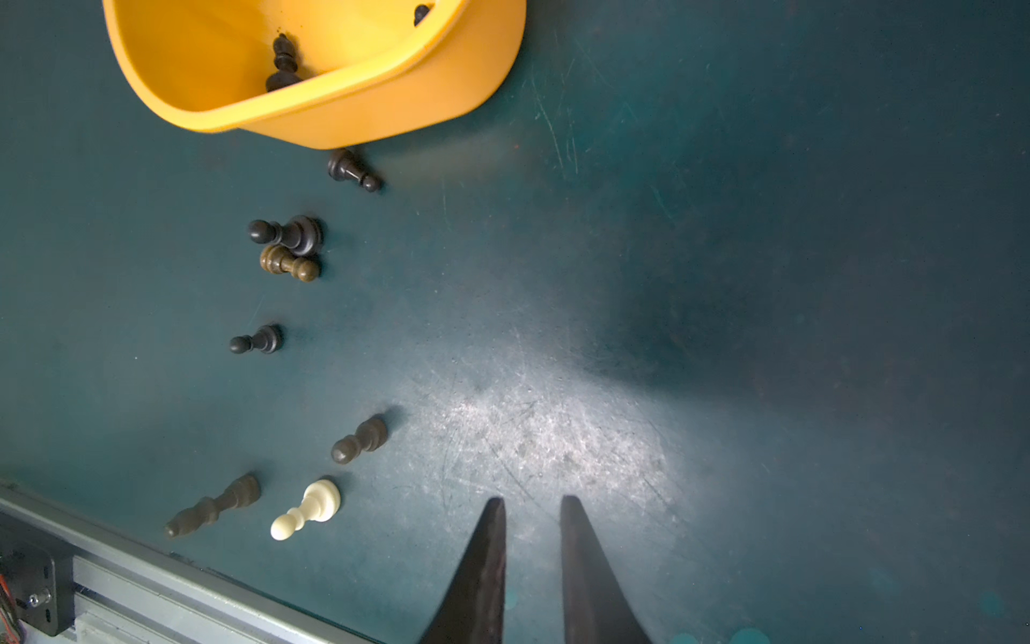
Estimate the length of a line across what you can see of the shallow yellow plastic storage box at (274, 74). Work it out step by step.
Actual size ≈ 14.8 cm
Endpoints: (125, 74), (506, 74)
Size in the image = 506 - 125 = 381 px
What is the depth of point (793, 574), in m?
0.154
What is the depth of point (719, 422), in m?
0.157
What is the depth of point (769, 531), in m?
0.155
